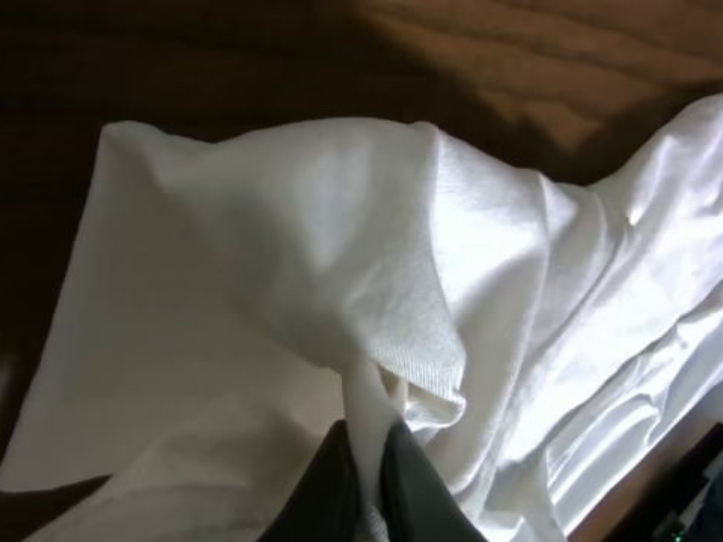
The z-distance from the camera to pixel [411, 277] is one hundred eighteen millimetres.
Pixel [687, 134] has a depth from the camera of two hundred twelve millimetres.
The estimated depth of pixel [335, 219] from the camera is one hundred eight millimetres.
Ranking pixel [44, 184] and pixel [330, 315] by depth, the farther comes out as pixel [330, 315].
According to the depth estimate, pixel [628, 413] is three hundred three millimetres from the camera.
